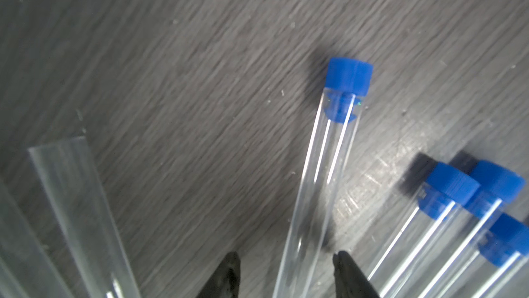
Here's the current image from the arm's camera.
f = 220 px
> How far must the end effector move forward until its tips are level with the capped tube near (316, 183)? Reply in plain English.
The capped tube near (316, 183) is 1.5 cm ahead.
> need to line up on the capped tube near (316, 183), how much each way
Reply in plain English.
1.6 cm to the right and 3.2 cm up, then it's aligned.
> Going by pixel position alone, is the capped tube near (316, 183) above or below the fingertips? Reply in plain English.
In the shot, the capped tube near (316, 183) is above the fingertips.
